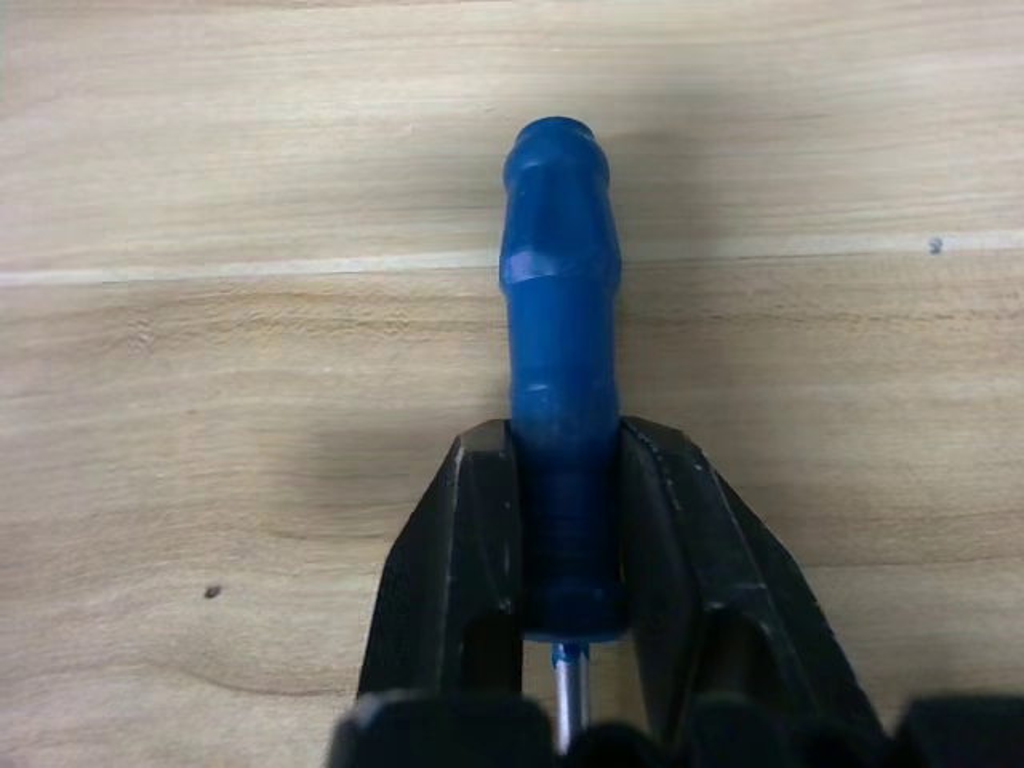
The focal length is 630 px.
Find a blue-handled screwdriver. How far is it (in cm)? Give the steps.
Location: (560, 400)
Edges: (513, 434), (617, 432)
Size in pixels = √((617 − 513)² + (434 − 432)²) = 104 px
True size ≈ 1.5 cm
Distance = focal length × true size / size in pixels = 630 × 1.5 / 104 = 9.1 cm
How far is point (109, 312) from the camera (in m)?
0.125
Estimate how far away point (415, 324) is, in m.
0.120
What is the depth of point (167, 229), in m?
0.131
